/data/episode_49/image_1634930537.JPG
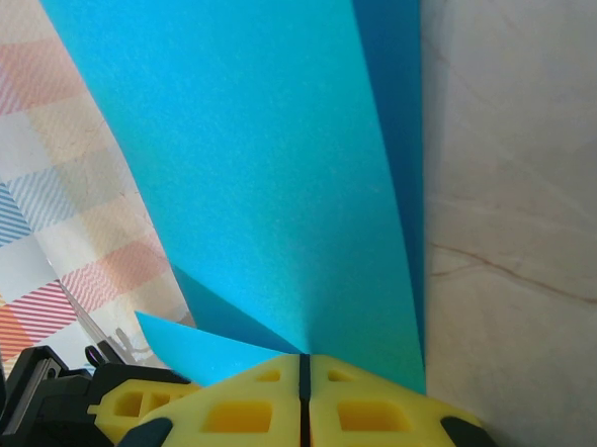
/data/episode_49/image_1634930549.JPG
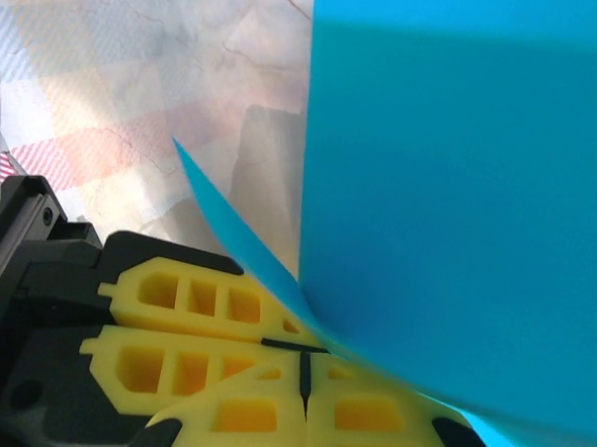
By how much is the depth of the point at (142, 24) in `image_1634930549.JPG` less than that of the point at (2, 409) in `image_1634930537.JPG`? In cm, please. 2.1 centimetres
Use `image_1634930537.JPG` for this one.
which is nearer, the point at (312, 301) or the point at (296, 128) The point at (296, 128)
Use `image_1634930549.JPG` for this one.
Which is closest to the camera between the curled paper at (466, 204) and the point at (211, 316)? The curled paper at (466, 204)
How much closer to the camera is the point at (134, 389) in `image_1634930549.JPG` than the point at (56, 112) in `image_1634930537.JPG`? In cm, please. 7.2 centimetres
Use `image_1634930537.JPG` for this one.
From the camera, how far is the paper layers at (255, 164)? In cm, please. ~7.3 centimetres
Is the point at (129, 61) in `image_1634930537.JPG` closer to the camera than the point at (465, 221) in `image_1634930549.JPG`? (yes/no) No
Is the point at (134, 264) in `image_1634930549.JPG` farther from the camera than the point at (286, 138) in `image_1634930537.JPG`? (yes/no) Yes
